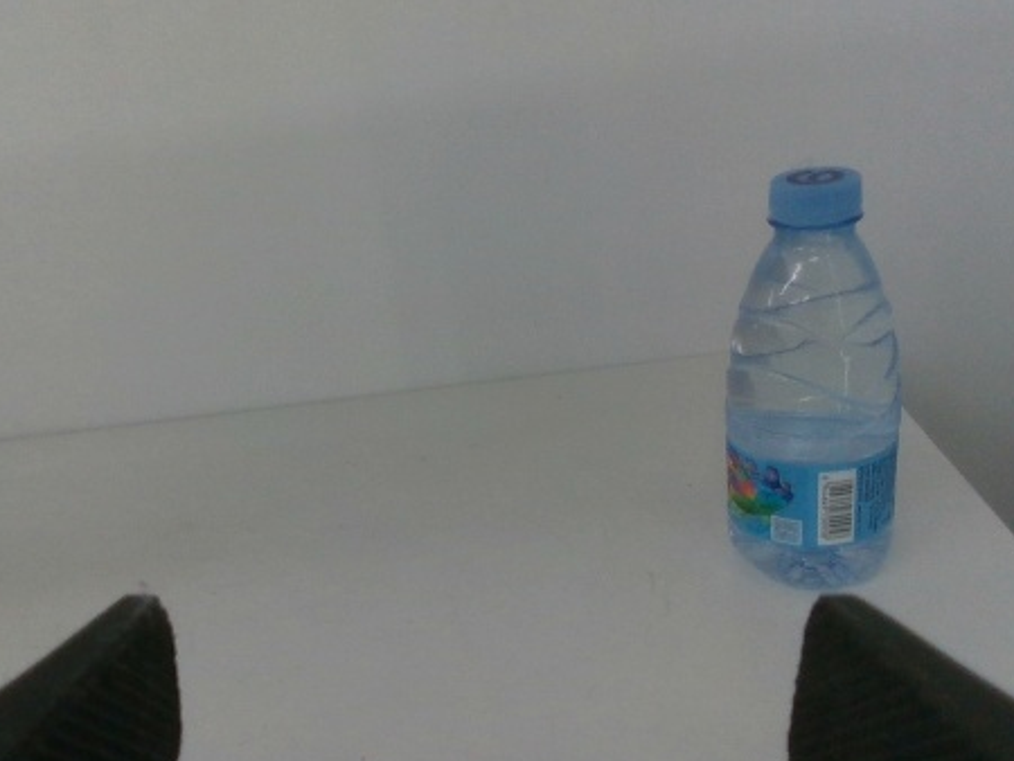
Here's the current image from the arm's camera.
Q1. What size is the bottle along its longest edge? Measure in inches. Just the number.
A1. 6.4

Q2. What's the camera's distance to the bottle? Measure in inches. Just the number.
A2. 15.0

